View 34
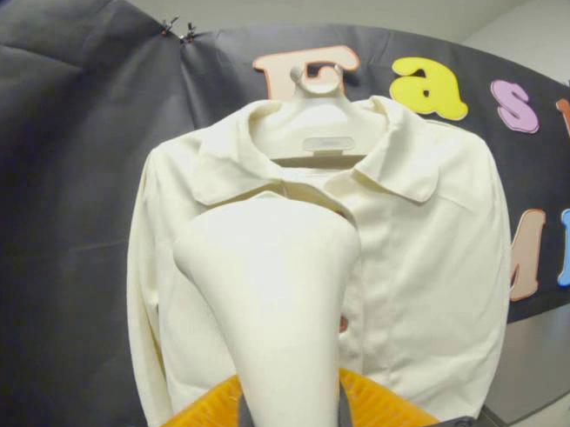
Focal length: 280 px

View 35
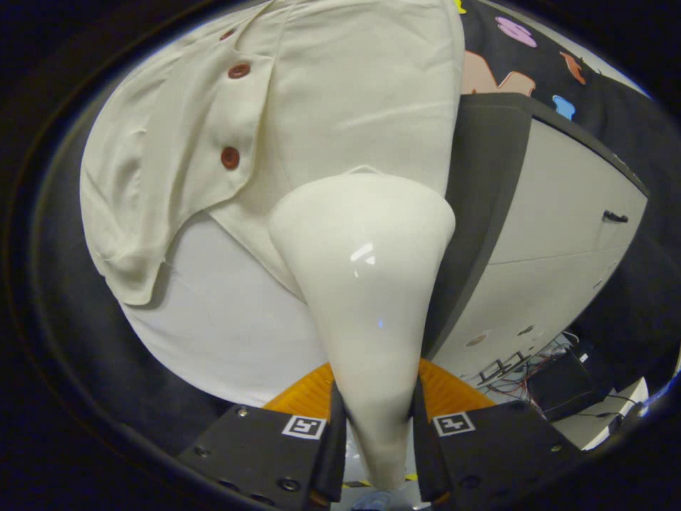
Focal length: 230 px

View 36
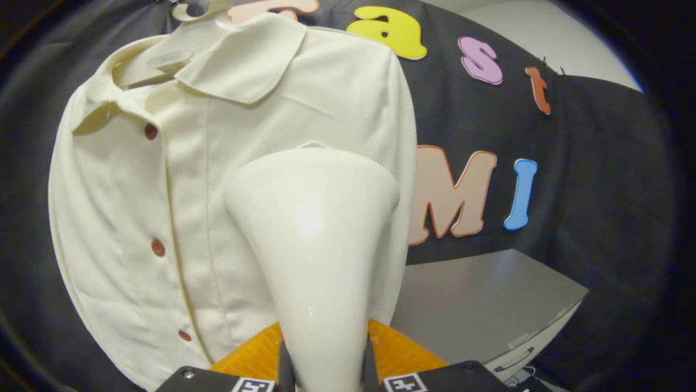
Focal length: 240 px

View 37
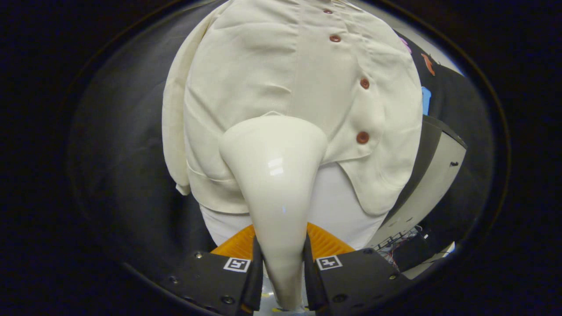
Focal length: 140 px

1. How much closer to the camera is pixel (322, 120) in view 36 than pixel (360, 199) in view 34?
74mm
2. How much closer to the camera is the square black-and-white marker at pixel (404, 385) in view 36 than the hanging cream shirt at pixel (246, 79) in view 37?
54mm
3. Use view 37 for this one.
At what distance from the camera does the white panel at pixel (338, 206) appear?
179mm
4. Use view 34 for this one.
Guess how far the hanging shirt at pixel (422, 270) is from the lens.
224mm
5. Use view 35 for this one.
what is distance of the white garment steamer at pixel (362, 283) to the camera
102mm
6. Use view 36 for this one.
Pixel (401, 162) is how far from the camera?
193mm
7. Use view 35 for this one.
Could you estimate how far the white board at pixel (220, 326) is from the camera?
175mm
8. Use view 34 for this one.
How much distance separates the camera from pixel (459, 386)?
195mm
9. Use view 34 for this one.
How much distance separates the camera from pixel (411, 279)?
223mm
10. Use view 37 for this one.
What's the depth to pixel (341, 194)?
172mm
